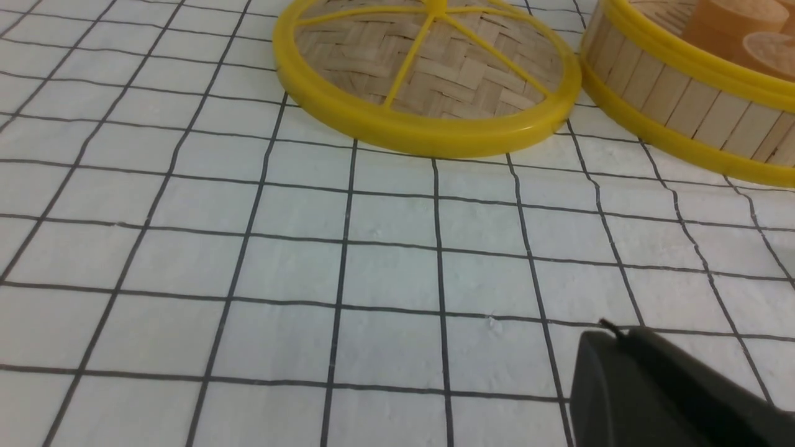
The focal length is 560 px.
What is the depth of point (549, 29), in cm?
44.0
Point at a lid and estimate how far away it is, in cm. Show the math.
Pixel: (428, 67)
Endpoints: (279, 79), (581, 79)
Size in the image = 581 - 279 = 302 px
Physical size ≈ 21.0 cm
Distance from the camera = focal length × physical size / size in the image = 560 × 21.0 / 302 = 38.9 cm
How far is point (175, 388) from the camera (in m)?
0.215
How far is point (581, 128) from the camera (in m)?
0.380
